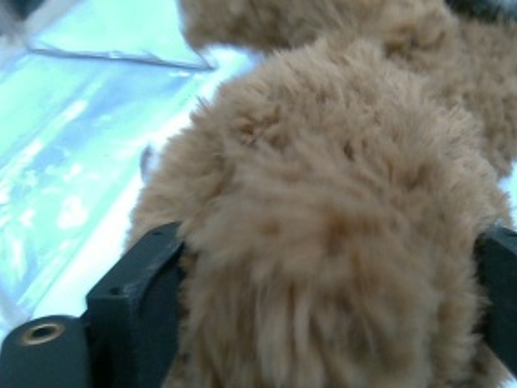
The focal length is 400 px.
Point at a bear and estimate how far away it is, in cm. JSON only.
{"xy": [335, 228], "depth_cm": 7.8}
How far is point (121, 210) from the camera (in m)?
0.255
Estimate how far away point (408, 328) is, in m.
0.075
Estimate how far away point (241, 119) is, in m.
0.095
